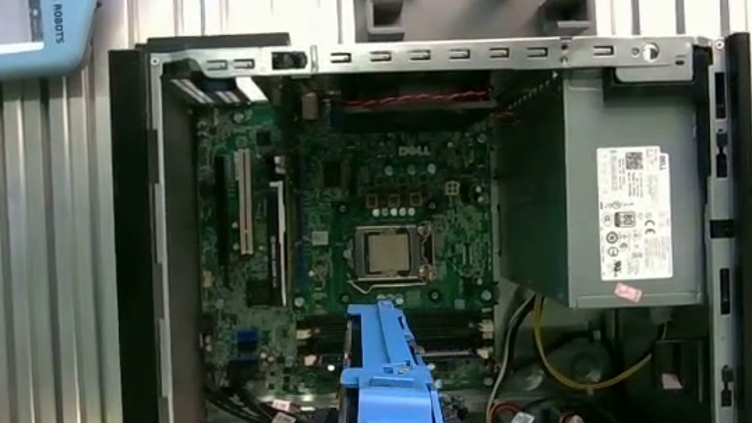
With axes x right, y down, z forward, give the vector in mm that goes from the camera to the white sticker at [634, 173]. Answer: (164, -25, 321)
